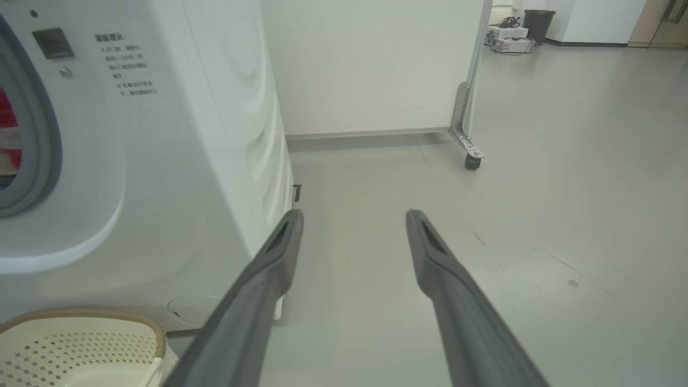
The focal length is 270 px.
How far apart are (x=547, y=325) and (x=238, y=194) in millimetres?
540

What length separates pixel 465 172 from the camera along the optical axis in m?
0.799

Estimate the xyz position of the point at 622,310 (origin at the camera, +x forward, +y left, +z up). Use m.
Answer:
(0.450, -0.506, -0.216)

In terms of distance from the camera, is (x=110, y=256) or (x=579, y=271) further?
(x=579, y=271)

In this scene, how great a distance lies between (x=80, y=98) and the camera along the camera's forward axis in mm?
204

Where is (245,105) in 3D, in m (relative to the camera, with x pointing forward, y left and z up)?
(0.345, 0.127, 0.113)

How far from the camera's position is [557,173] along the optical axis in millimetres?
783

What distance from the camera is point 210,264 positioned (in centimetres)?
32.3

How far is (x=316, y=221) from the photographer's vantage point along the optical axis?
2.150 feet

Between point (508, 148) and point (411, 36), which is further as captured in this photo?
point (508, 148)

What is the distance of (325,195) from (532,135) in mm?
819

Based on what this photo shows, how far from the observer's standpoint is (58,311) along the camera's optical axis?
33.3cm

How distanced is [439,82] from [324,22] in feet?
1.220

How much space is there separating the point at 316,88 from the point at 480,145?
593 mm

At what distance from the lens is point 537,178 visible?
76.5 cm

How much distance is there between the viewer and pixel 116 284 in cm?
32.8

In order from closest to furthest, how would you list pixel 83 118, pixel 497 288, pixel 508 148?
pixel 83 118 < pixel 497 288 < pixel 508 148

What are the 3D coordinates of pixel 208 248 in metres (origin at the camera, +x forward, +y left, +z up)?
(0.306, 0.155, -0.066)

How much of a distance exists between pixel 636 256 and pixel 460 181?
0.406 meters

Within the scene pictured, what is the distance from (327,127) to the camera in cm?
86.2

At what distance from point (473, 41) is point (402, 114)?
0.271 meters

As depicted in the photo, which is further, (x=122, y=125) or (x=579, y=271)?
(x=579, y=271)

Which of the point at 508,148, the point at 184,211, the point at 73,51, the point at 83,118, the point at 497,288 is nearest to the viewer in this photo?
the point at 73,51
